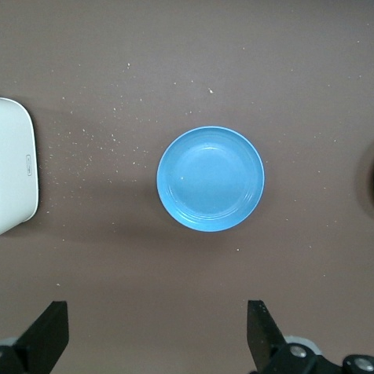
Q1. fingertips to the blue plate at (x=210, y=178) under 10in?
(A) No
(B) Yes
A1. A

